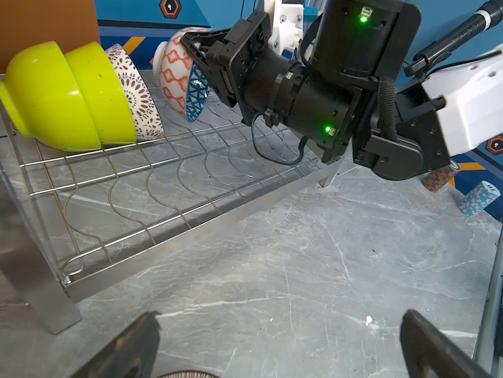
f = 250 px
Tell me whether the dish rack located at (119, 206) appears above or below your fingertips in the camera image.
In the camera image, the dish rack located at (119, 206) is above the fingertips.

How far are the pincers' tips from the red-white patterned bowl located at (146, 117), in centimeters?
It's 28.5cm.

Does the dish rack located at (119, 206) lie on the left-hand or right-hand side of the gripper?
Left, as far as I can tell.

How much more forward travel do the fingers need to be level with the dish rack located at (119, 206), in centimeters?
Roughly 19.7cm ahead of the tips.

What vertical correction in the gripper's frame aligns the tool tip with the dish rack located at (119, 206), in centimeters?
It's 7.4cm down in the gripper's frame.

